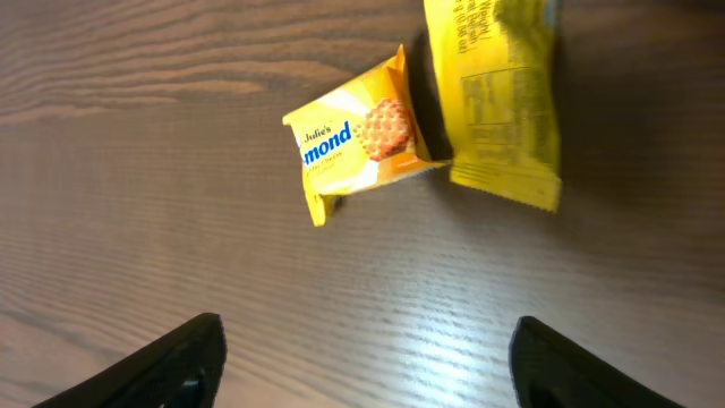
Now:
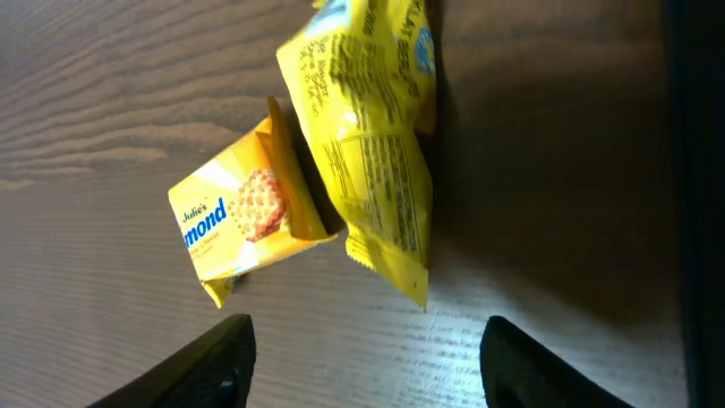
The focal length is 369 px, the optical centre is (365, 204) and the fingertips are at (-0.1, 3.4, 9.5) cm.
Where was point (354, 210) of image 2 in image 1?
[484, 134]
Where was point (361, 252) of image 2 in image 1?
[468, 177]
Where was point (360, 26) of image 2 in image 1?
out of view
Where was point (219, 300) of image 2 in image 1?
[324, 217]
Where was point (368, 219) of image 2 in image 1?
[504, 139]
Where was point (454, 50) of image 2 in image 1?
[569, 12]
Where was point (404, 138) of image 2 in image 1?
[543, 75]
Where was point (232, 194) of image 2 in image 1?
[359, 118]
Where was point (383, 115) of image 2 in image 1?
[531, 53]
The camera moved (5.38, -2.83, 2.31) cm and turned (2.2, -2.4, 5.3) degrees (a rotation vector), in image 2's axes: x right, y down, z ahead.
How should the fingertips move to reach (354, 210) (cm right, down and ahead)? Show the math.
Same point in image 1: (484, 134)
Lens distortion: small
Corrected for the turn = (484, 134) rotated by (-2.2, 2.4, -5.3) degrees = (494, 136)
Disparity in x = 494 - 354 = 140 px
Pixels from centre = 494 - 365 = 129 px
Depth = (focal length × move right - pixels from centre × move ahead) / disparity = (369 × 5.38 - 129 × 2.31) / 140 = (1985.22 - 297.99) / 140 = 1687.23 / 140 = 12.1 cm
Right of the camera = (x - centre x) × depth / focal length = (354 - 365) × 12.1 / 369 = -0.4 cm
Down from the camera = (y - centre y) × depth / focal length = (210 - 204) × 12.1 / 369 = 0.2 cm
Offset = (right, down, depth) - fingertips = (-0.4, 0.2, 12.1) - (-0.1, 3.4, 9.5) = (-0.3, -3.2, 2.6) cm
If I closed now, would that point be between the fingertips? no
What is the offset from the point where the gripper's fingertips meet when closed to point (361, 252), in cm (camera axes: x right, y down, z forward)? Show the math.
Same point in image 1: (468, 177)
Lens distortion: small
Corrected for the turn = (468, 177) rotated by (-2.2, 2.4, -5.3) degrees = (482, 181)
Disparity in x = 482 - 361 = 121 px
Pixels from centre = 482 - 365 = 117 px
Depth = (focal length × move right - pixels from centre × move ahead) / disparity = (369 × 5.38 - 117 × 2.31) / 121 = (1985.22 - 270.27) / 121 = 1714.95 / 121 = 14.2 cm
Right of the camera = (x - centre x) × depth / focal length = (361 - 365) × 14.2 / 369 = -0.2 cm
Down from the camera = (y - centre y) × depth / focal length = (252 - 204) × 14.2 / 369 = 1.8 cm
Offset = (right, down, depth) - fingertips = (-0.2, 1.8, 14.2) - (-0.1, 3.4, 9.5) = (-0.1, -1.6, 4.7) cm
If I closed now, would that point be between the fingertips? no
